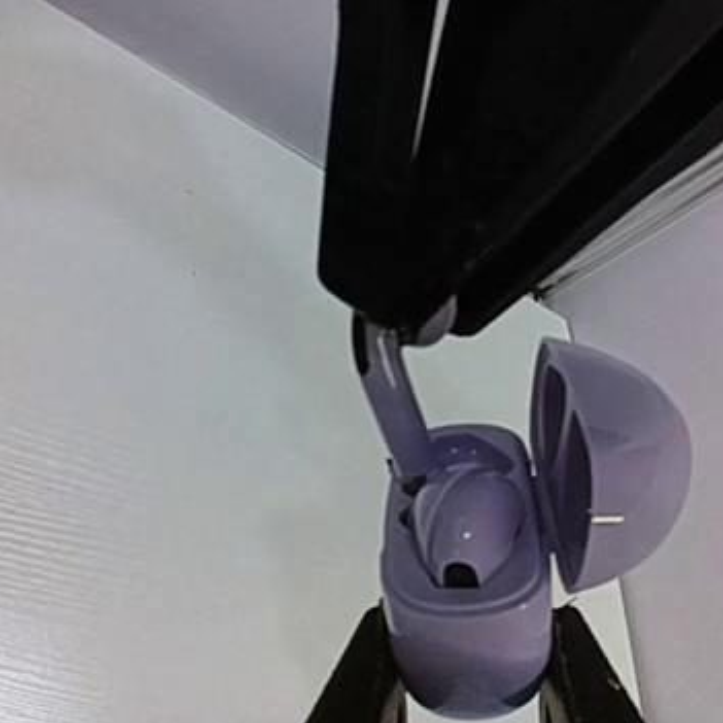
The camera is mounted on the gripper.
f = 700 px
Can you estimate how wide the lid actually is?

about 2.0 centimeters

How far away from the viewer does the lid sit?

about 8.3 centimeters

